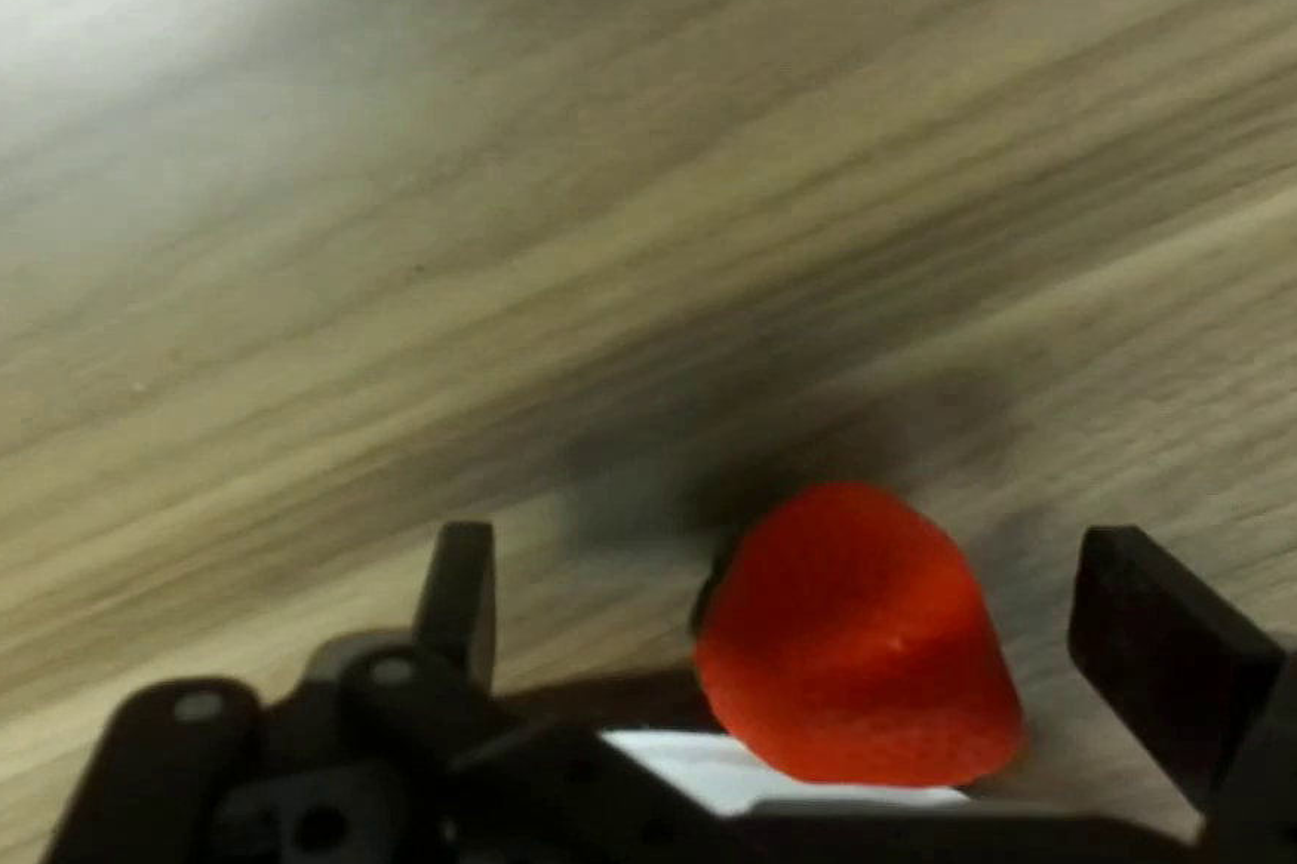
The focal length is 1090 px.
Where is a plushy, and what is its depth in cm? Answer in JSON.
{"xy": [861, 643], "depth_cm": 14.6}
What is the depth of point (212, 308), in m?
0.170
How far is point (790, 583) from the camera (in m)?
0.152
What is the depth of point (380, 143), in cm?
15.8
